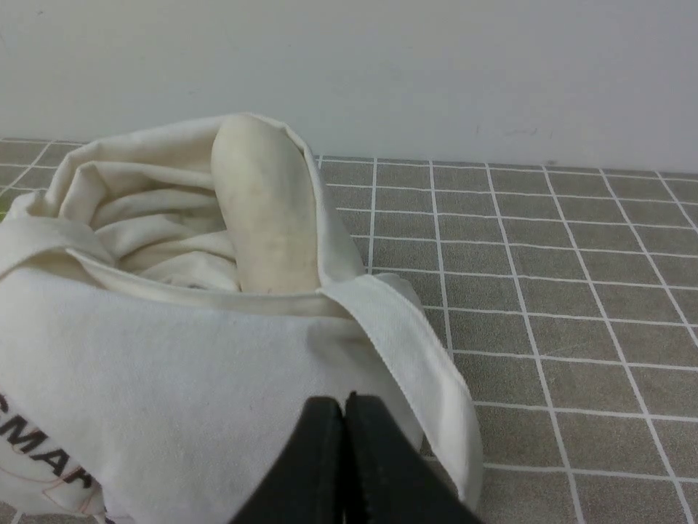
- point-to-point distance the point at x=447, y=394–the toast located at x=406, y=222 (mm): No toast visible.
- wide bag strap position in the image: x=417, y=356
